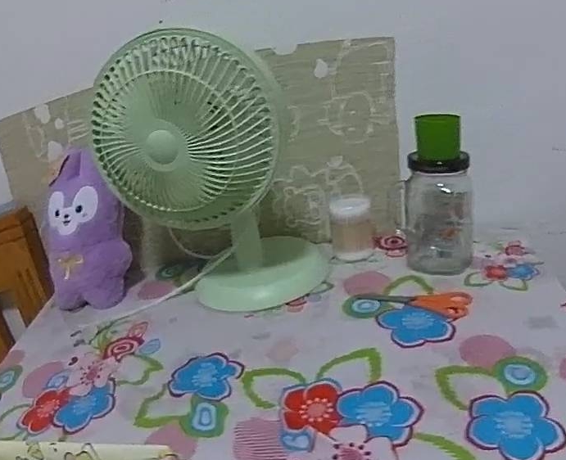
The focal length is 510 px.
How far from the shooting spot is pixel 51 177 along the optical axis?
67.9 centimetres

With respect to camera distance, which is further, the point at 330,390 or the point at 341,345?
the point at 341,345

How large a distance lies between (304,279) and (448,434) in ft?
0.95

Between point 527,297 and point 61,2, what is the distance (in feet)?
2.40

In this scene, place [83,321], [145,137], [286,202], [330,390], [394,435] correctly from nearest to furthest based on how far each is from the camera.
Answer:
[394,435], [330,390], [145,137], [83,321], [286,202]

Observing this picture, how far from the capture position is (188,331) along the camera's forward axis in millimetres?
562

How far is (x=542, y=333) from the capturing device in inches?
17.21

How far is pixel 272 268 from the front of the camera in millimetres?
623

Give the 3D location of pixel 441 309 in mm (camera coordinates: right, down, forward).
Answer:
(167, 82, 507)

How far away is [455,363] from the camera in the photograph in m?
0.42

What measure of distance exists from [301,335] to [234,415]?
4.99 inches

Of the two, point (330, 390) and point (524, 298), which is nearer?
point (330, 390)

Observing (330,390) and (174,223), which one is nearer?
(330,390)

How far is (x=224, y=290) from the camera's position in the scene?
601 millimetres

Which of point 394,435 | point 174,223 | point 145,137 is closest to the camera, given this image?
point 394,435

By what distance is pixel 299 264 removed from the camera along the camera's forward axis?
619 millimetres

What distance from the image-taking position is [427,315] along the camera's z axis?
50.1 cm

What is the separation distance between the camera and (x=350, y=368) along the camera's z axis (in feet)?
1.46

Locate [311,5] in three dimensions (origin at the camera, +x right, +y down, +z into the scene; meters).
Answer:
(0.023, -0.297, 0.617)

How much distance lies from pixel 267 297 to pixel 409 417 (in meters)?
0.25

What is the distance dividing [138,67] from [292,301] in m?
0.31

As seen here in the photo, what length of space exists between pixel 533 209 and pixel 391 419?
0.46m

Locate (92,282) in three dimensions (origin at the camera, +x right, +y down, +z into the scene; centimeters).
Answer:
(-25.9, 5.8, 65.1)
